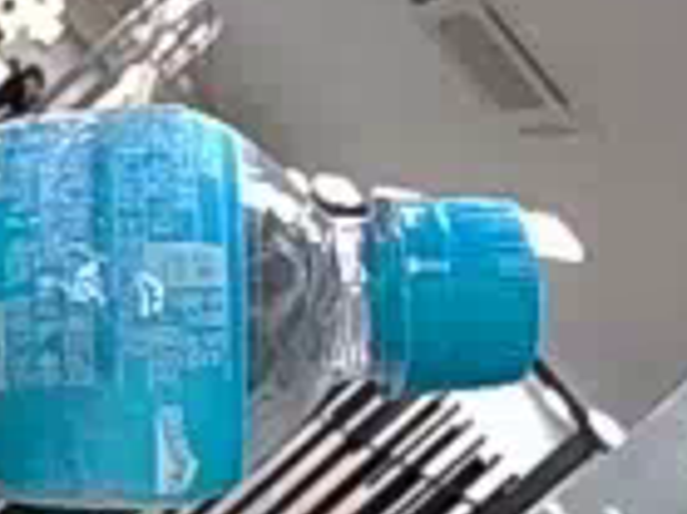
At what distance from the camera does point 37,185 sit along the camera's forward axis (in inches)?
4.57

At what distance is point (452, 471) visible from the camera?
374.9 centimetres

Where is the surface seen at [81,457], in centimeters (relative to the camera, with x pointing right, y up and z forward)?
(-2.8, -2.2, 11.2)

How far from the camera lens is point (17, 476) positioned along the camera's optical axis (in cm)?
11.5

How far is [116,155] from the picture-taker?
0.117 metres

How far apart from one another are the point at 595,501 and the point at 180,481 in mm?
159

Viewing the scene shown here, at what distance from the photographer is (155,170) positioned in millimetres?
116

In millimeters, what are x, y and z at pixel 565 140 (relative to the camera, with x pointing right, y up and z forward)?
(818, 438, 4341)

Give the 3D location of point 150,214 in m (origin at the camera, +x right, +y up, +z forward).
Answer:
(-0.021, 0.004, 0.113)

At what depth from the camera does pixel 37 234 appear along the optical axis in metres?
0.113

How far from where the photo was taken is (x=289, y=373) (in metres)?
0.128

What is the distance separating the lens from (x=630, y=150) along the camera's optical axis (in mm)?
4155

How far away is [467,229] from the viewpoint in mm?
144
